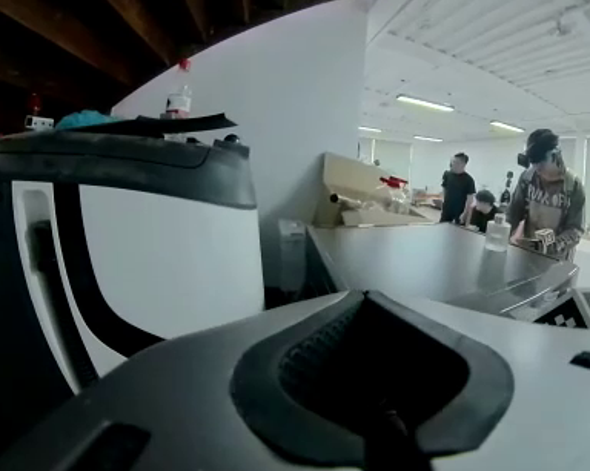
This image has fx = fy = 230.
Question: Compute the depth of point (414, 29) in camera coordinates.
Answer: 1.56 m

Question: Estimate the camera's range to point (384, 184).
Answer: 1.11 m

Question: distance camera point (501, 240)
Answer: 0.47 m

Question: How far away from the viewer does point (303, 131) sit?
Answer: 1.51 m

Question: Depth of point (252, 60) from the viewer?
Answer: 1.27 m

Question: the depth at point (481, 77)?
Answer: 1.97 m

